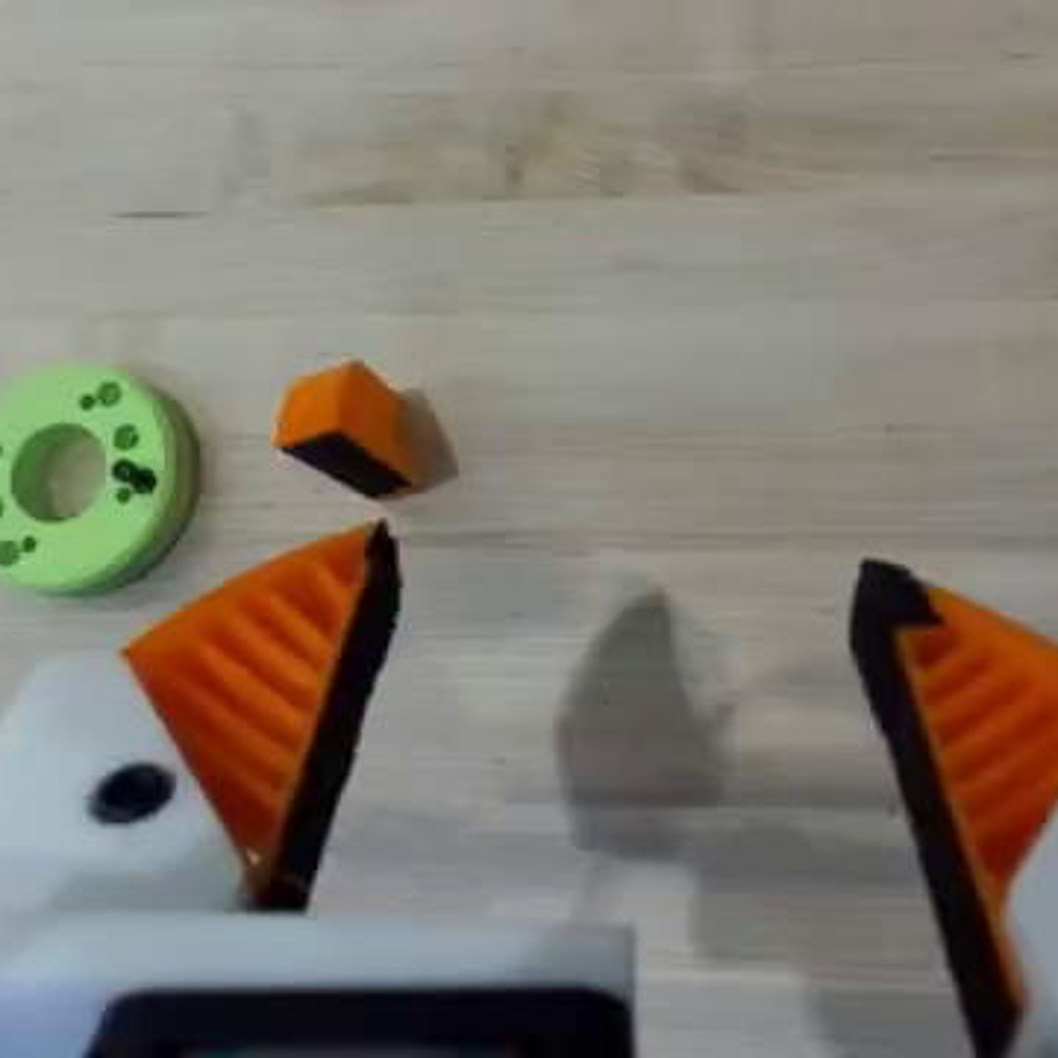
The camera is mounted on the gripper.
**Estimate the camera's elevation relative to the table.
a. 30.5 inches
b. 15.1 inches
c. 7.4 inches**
b

